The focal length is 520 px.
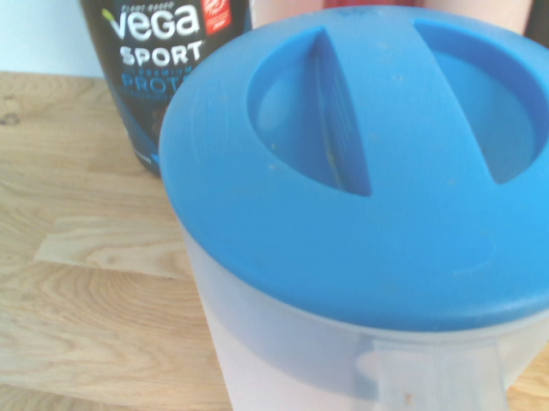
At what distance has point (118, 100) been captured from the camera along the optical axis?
421 mm

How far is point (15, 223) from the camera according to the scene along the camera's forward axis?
461mm

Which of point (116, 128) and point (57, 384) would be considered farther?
point (116, 128)

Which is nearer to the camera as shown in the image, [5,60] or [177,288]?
[177,288]

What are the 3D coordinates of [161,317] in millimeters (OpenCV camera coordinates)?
(-84, 83, 391)

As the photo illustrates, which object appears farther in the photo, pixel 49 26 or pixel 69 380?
pixel 49 26

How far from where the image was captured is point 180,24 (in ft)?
1.16

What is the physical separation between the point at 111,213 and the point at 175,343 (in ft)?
0.48

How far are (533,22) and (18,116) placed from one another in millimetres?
495

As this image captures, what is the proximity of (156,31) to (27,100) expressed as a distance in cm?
29.3

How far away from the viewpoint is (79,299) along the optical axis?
406 millimetres

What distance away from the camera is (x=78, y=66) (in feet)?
1.95

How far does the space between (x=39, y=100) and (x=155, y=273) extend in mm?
284

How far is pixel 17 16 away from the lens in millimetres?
559

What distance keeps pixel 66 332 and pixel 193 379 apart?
0.347 ft

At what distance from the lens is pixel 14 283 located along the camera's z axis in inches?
16.51

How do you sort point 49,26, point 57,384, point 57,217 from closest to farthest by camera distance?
1. point 57,384
2. point 57,217
3. point 49,26

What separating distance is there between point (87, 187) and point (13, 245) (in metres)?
0.08

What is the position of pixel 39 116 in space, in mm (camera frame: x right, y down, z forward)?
(-249, -97, 557)

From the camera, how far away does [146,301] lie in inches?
15.78

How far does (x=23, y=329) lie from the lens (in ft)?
1.29

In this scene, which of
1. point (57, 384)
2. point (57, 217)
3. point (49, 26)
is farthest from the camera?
point (49, 26)

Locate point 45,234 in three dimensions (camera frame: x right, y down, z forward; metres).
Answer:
(-0.197, 0.023, 0.451)
